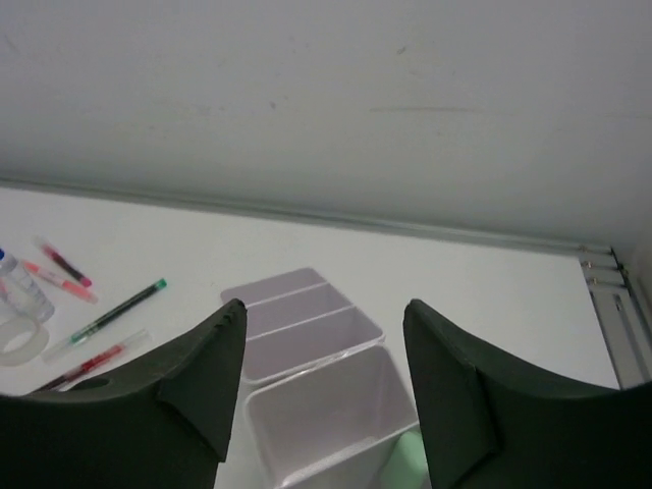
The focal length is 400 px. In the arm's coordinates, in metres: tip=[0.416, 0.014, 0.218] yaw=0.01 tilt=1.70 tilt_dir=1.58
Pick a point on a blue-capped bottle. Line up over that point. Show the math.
Blue-capped bottle: pixel (21, 292)
Where the gripper would land: (336, 450)
Gap right in the picture: about -0.324 m
Gap up in the picture: about 0.185 m
Picture right, in the arm's axes = (cos(yaw), sin(yaw)) = (cos(0.01), sin(0.01)) = (1.000, 0.010)
Picture up, in the arm's axes = (-sin(yaw), cos(yaw)) = (-0.010, 1.000)
Move = gap right * picture right + gap up * picture up = -0.324 * (1.000, 0.010) + 0.185 * (-0.010, 1.000) = (-0.326, 0.182) m
Goal = tip + move = (0.416, 0.014) + (-0.326, 0.182) = (0.090, 0.196) m
Length of the move = sqrt((-0.326)^2 + 0.182^2) = 0.373 m
Lined up before moving (within 0.02 m)? 0.373 >= 0.02, so no
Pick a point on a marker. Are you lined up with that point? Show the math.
Marker: pixel (98, 325)
Where the gripper would land: (336, 450)
Gap right in the picture: about -0.257 m
Gap up in the picture: about 0.176 m
Picture right, in the arm's axes = (cos(yaw), sin(yaw)) = (cos(0.01), sin(0.01)) = (1.000, 0.010)
Picture up, in the arm's axes = (-sin(yaw), cos(yaw)) = (-0.010, 1.000)
Move = gap right * picture right + gap up * picture up = -0.257 * (1.000, 0.010) + 0.176 * (-0.010, 1.000) = (-0.259, 0.173) m
Goal = tip + move = (0.416, 0.014) + (-0.259, 0.173) = (0.157, 0.187) m
Length of the move = sqrt((-0.259)^2 + 0.173^2) = 0.311 m
Lined up (within 0.02 m)? 0.311 >= 0.02, so no
